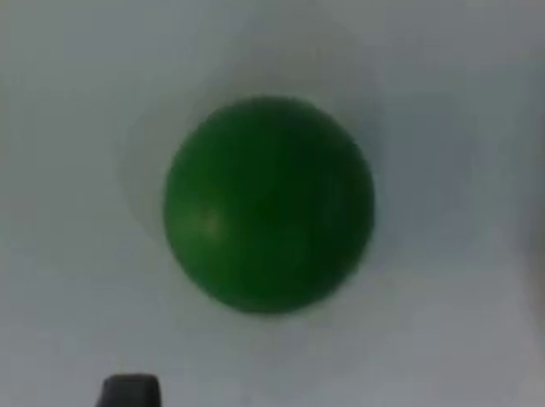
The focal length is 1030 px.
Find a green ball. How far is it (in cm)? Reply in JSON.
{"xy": [269, 203], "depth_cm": 19.2}
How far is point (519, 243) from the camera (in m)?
0.235
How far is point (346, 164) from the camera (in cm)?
19.7
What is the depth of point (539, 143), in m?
0.237
